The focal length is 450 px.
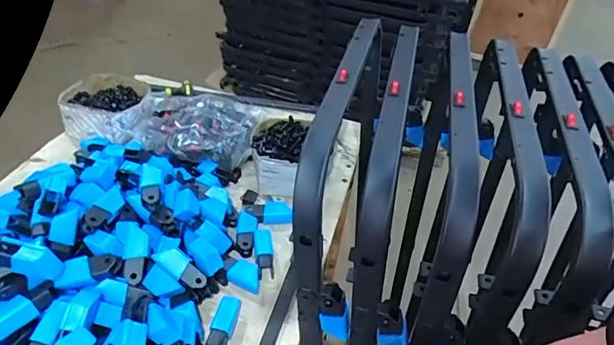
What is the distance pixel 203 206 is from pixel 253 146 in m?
0.190

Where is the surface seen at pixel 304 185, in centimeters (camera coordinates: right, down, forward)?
(-0.3, 1.4, 49.2)

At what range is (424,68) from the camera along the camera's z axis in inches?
98.27

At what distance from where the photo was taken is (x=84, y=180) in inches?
29.04

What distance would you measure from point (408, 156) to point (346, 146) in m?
1.533

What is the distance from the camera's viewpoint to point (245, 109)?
1.138 meters

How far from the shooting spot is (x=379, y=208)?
480 mm

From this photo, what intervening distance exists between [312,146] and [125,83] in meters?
0.756

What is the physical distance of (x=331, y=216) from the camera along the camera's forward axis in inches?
33.08

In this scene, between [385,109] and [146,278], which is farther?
[146,278]

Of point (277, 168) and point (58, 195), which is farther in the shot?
point (277, 168)

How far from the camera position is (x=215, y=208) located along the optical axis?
76.4cm

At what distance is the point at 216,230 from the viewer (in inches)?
28.67

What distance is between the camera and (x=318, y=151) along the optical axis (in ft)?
1.673

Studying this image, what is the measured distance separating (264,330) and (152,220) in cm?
24.9

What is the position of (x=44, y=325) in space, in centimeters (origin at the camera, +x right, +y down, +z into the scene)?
(-33.1, 19.2, 57.1)

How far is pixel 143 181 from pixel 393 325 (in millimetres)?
452

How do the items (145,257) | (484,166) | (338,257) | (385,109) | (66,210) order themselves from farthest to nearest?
(338,257)
(484,166)
(66,210)
(145,257)
(385,109)

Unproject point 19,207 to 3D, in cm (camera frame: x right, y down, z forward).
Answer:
(-47.3, 5.8, 74.6)

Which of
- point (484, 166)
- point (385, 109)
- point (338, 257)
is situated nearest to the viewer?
point (385, 109)

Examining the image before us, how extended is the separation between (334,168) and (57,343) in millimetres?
603

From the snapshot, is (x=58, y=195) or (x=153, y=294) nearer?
(x=153, y=294)

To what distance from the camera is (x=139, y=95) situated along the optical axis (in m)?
1.096
